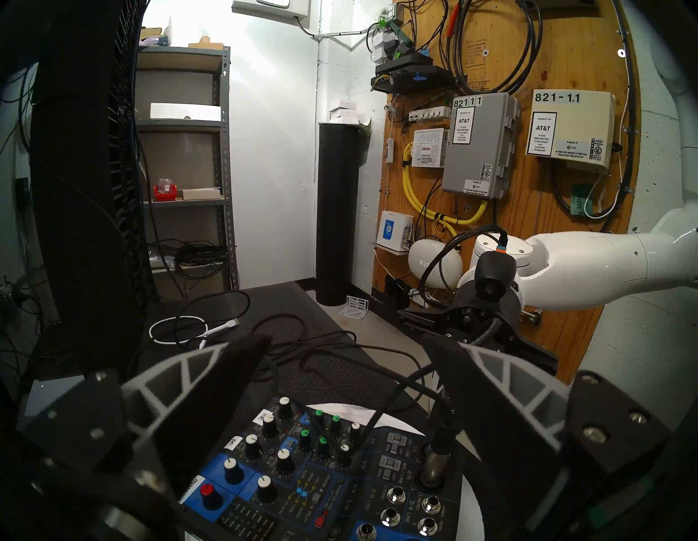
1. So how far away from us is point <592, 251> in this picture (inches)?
11.1 inches
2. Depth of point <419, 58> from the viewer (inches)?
38.1 inches
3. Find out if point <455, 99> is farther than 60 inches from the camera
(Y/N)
N
